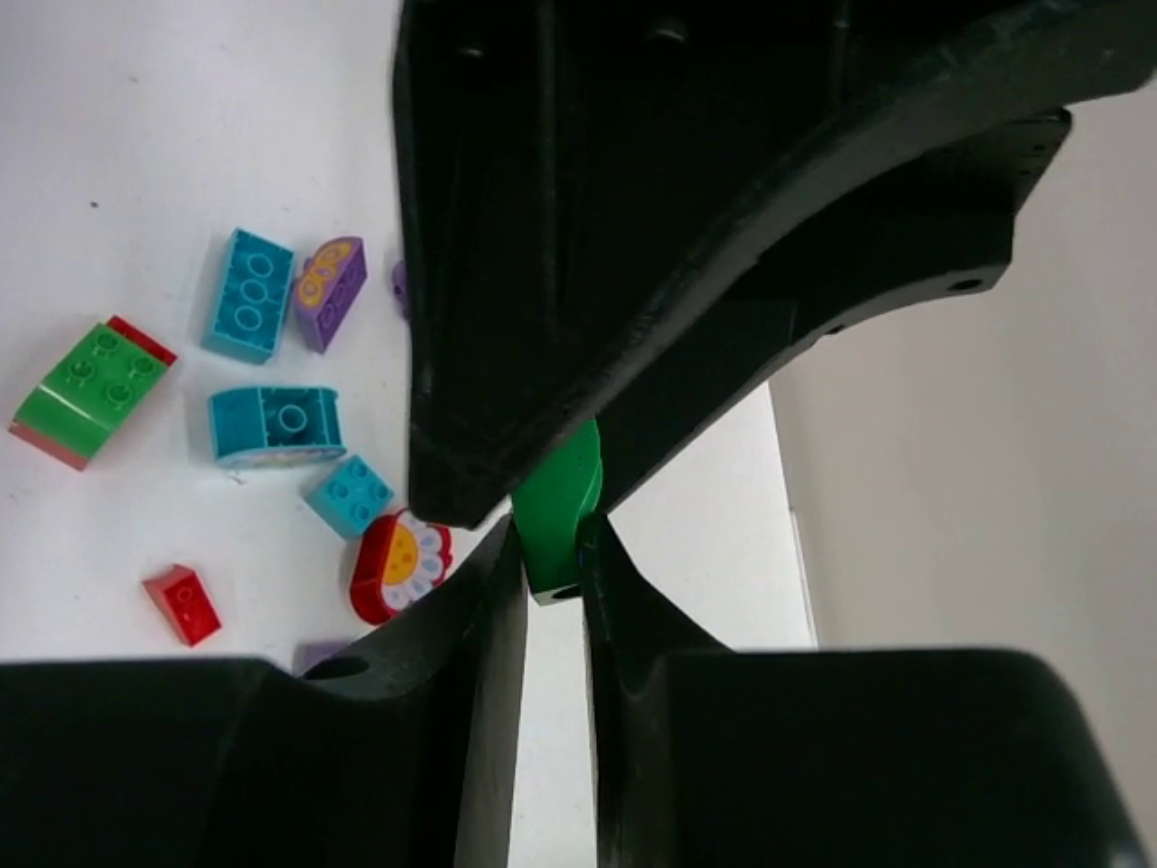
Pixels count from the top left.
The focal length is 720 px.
Input: Find the real distance, not the image one, between the green lego near <561, 492> and the green brick near <91, 393>. Roughly is fine.
Output: approximately 253 mm
Input: Is the purple brick near <331, 279> nearer to the camera than the green brick near <91, 393>, or the other way round?
Output: the green brick
Input: So how far away from us is the green lego near <561, 492> in this picture? Roughly is fine.
Output: approximately 134 mm
